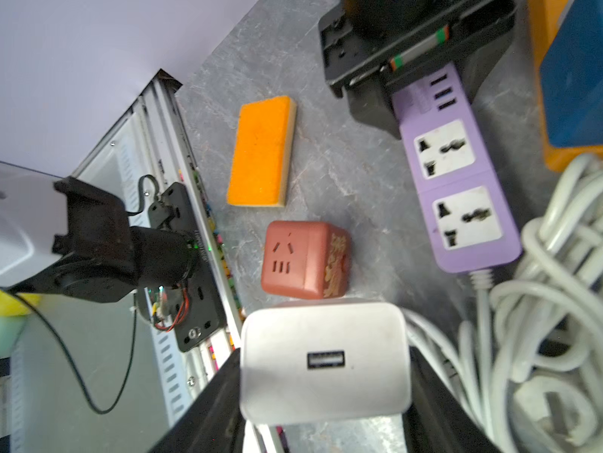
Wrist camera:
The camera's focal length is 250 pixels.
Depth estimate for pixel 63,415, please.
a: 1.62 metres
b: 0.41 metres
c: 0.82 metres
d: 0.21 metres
b
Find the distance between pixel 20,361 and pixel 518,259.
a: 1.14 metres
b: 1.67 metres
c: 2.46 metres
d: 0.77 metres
d
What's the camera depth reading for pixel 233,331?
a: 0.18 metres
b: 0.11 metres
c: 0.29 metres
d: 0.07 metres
c
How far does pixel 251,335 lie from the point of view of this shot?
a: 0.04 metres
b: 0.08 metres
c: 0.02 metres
b
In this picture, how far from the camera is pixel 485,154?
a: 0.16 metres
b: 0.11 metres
a
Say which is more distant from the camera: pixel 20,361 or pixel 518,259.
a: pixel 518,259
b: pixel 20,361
b
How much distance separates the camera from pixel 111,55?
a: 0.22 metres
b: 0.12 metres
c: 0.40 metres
c
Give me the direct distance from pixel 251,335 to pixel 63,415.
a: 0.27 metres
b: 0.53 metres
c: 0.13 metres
b
